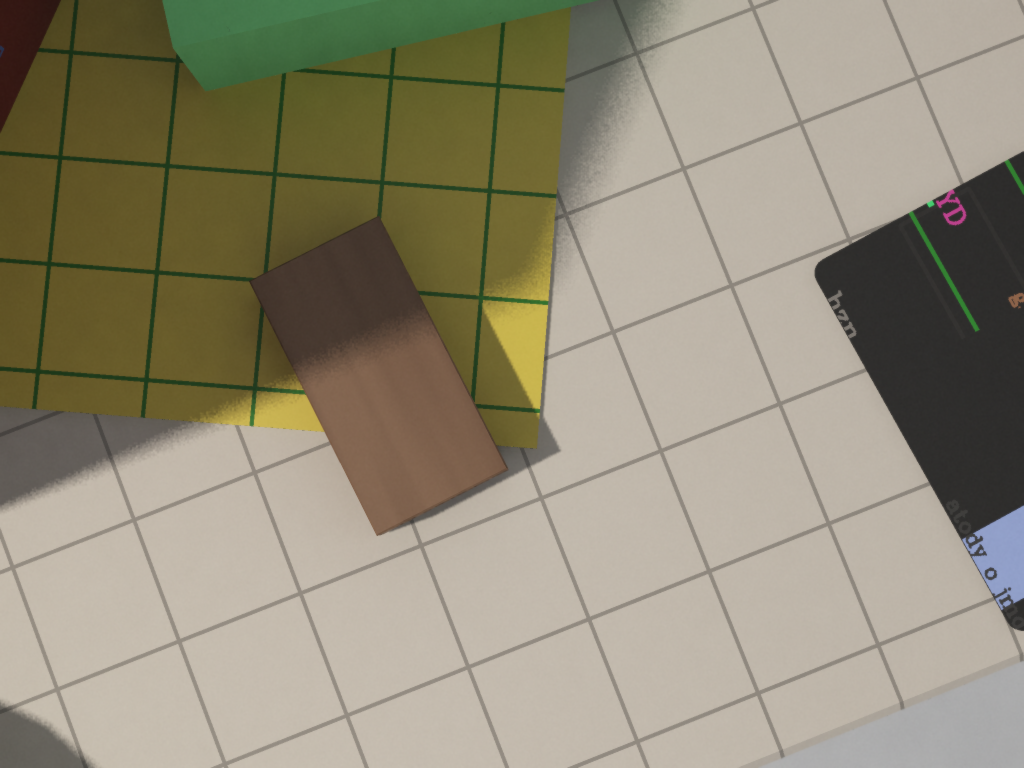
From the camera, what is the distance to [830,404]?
0.995ft

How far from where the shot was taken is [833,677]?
0.980ft

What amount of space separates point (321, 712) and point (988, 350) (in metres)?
0.155

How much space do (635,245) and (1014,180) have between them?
0.262 ft

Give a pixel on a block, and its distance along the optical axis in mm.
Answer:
(378, 376), 288 mm

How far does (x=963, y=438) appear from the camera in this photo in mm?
302

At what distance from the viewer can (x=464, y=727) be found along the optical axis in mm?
298

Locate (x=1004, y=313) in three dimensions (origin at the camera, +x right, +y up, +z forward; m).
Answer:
(0.101, 0.015, 0.304)

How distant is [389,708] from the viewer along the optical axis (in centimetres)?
29.8

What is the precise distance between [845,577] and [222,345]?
0.446 feet

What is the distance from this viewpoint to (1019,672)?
1.162m

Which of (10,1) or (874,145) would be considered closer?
(10,1)

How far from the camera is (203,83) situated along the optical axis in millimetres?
302

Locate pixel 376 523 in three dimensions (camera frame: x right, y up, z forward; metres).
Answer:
(-0.026, -0.027, 0.286)

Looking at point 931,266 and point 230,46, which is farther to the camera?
point 931,266

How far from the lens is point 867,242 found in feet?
1.000

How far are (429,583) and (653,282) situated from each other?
77 millimetres

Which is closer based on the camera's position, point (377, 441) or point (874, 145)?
point (377, 441)
